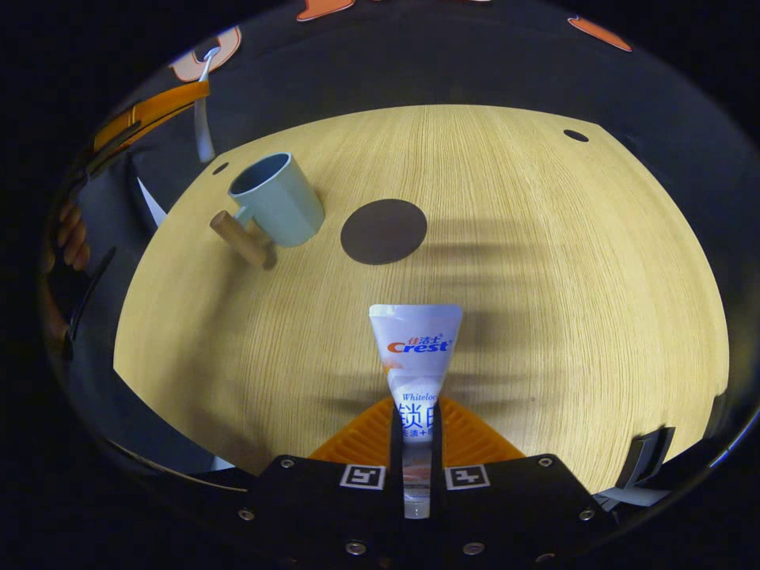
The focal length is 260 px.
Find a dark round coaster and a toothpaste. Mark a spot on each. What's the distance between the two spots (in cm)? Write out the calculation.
Dark round coaster: pixel (385, 226), depth ≈ 23.4 cm
Toothpaste: pixel (413, 327), depth ≈ 12.4 cm
Gap across the image ≈ 10.1 cm
Depth gap = 23.4 - 12.4 = 11.0 cm
Straight-line distance = √(gap across the image² + depth gap²) = √(10.1² + 11.0²) = 14.9 cm
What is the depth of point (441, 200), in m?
0.24
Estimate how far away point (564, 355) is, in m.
0.17
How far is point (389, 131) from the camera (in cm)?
32.6
